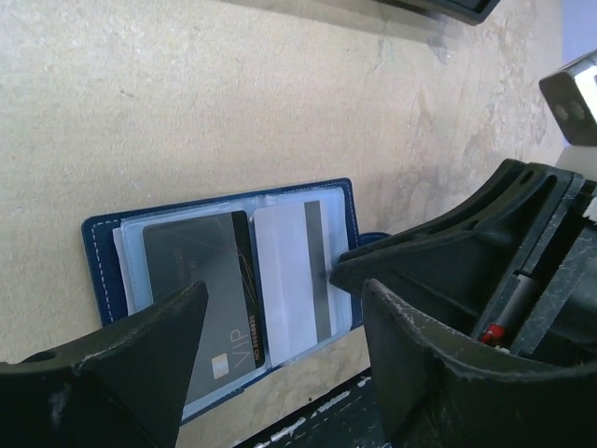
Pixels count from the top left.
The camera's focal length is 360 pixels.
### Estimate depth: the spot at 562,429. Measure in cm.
roughly 4.2 cm

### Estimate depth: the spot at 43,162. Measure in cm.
roughly 13.8 cm

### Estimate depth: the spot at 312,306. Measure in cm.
roughly 21.5 cm

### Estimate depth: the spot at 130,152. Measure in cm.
roughly 15.8 cm

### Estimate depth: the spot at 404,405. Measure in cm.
roughly 9.0 cm

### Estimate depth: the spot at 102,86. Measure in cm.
roughly 15.0 cm

